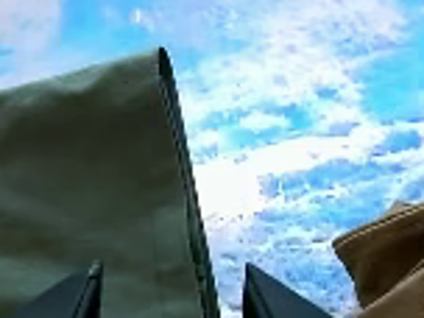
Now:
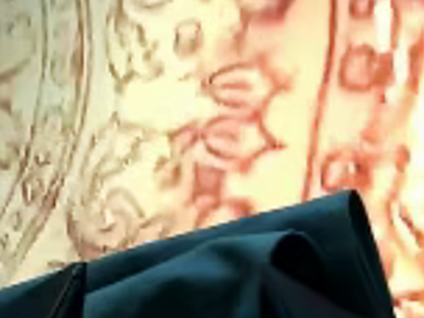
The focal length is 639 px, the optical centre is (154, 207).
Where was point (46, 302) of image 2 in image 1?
on the gripper
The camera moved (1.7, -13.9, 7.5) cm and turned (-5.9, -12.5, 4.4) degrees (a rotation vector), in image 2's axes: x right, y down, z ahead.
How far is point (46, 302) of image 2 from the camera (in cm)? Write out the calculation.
In image 1: it moves with the camera, so can't triangulate
Estimated depth: about 13.6 cm
